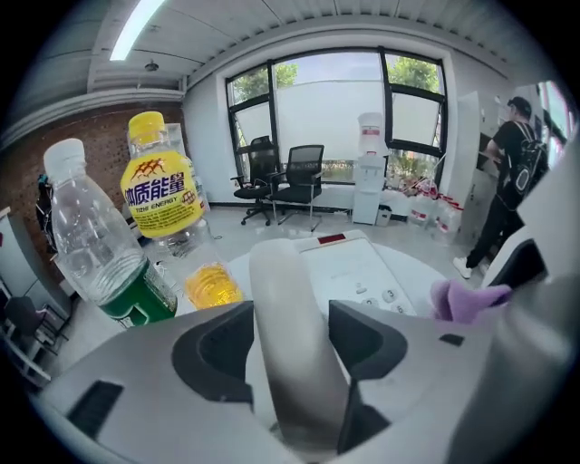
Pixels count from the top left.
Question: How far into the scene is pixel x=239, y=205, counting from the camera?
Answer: 8.6 ft

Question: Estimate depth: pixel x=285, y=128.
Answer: 6.2 ft

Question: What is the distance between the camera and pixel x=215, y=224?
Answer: 6.6 ft

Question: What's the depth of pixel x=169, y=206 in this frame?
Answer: 0.3 ft

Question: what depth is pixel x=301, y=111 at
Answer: 5.6 ft

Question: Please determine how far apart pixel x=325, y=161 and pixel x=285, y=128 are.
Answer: 2.8 ft

